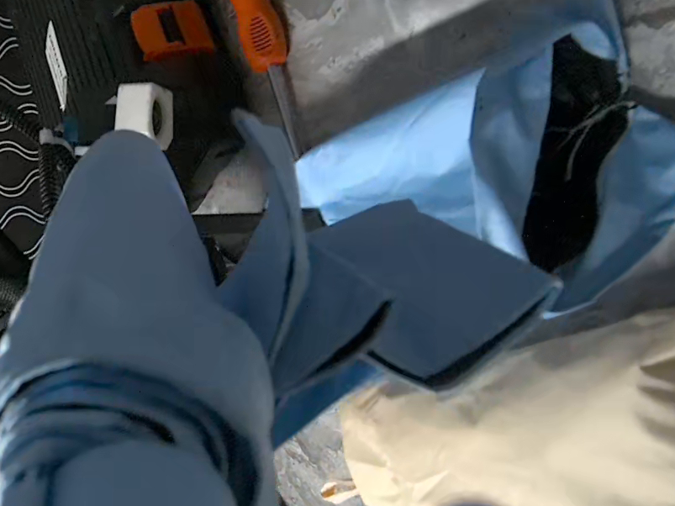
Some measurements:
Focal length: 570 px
Depth of pixel 540,174 from the viewer (mm)?
=> The camera is separated from pixel 540,174 by 227 mm.
Need the closer of pixel 23,11 and pixel 634,479 to the camera.
=> In the depth comparison of pixel 23,11 and pixel 634,479, the closer one is pixel 634,479.
Please report the distance between the lens and pixel 319,13. Give it in mm.
=> From the viewpoint of this photo, pixel 319,13 is 322 mm away.
